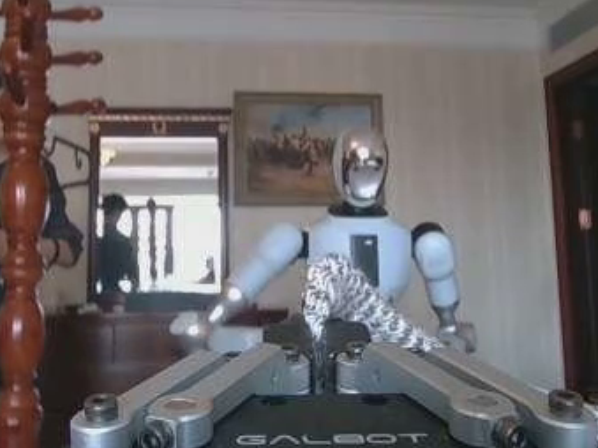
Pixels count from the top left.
distance camera to the spot at pixel 429,149 - 3.8 meters.
the spot at pixel 369,233–the spot at pixel 429,149 distance - 2.1 meters.
d(the spot at pixel 164,309, the spot at pixel 101,140) - 0.9 meters.
the spot at pixel 579,59 to the spot at pixel 325,80 straight line - 1.3 meters.
the spot at pixel 369,233 depth from viewpoint - 1.9 meters.
the spot at pixel 325,80 depth (from camera) - 3.8 meters.
depth of the spot at pixel 233,223 - 3.6 meters.
the spot at pixel 164,309 depth value - 3.4 meters.
